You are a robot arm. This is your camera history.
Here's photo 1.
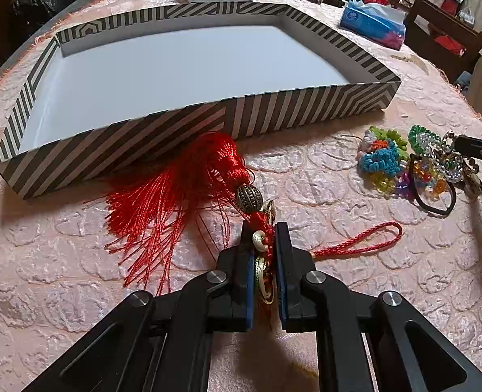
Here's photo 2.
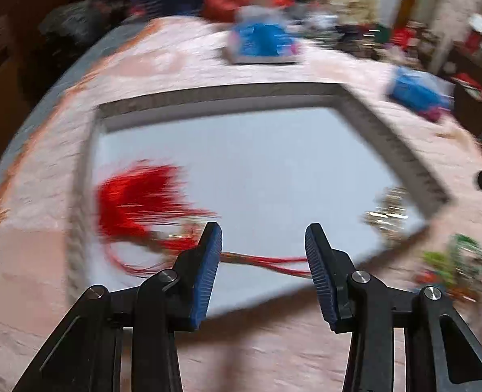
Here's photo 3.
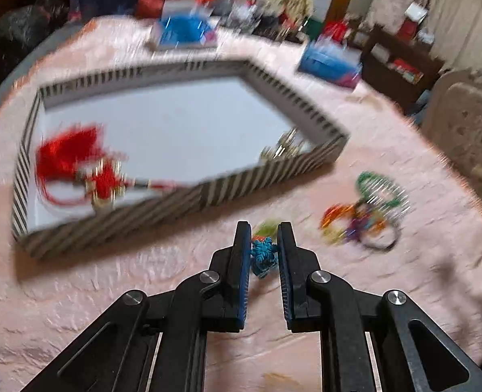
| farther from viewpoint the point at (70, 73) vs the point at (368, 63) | point at (368, 63) |
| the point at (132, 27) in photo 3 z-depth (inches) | 20.0 |
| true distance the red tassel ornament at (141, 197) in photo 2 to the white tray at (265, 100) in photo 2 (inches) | 7.5 |
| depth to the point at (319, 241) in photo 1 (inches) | 5.2 |
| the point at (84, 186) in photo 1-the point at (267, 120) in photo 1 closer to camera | point at (84, 186) in photo 1 |
